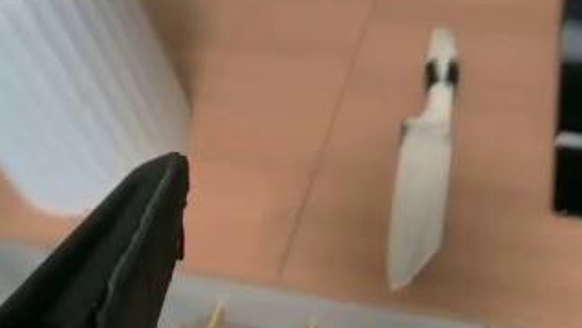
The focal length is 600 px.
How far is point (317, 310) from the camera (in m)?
0.534
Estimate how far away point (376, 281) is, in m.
0.440
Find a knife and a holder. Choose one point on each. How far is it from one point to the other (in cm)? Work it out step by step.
Knife: at (416, 215), depth ≈ 45.3 cm
Holder: at (22, 41), depth ≈ 36.4 cm
Difference across the image ≈ 26.8 cm
Depth difference = 45.3 − 36.4 = 8.9 cm
Total distance = √(difference across the image² + depth difference²) = √(26.8² + 8.9²) = 28.2 cm
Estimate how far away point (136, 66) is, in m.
0.452
